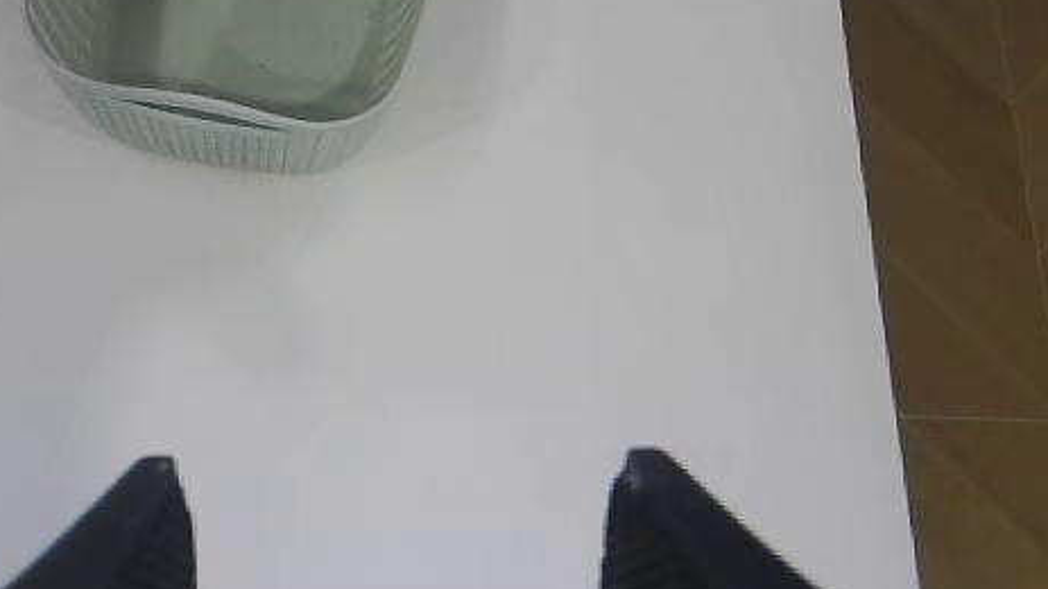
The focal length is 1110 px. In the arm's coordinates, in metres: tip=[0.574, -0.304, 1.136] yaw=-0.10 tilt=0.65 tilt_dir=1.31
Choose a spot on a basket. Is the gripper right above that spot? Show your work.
Basket: at (211, 46)
Spot straight below the gripper: (276, 492)
Gap right in the image ≈ -0.034 m
Gap up in the image ≈ 0.204 m
Image right, in the arm's axes = (cos(yaw), sin(yaw)) = (cos(-0.10), sin(-0.10)) = (0.995, -0.100)
Image up, in the arm's axes = (-sin(yaw), cos(yaw)) = (0.100, 0.995)
Move = gap right · image right + gap up · image up = -0.034 · (0.995, -0.100) + 0.204 · (0.100, 0.995) = (-0.013, 0.206) m
Target = tip + move = (0.574, -0.304) + (-0.013, 0.206) = (0.561, -0.098) m
Distance to move = √((-0.013)² + 0.206²) = 0.206 m
Lined up (within 0.02 m)? 0.206 ≥ 0.02, so no
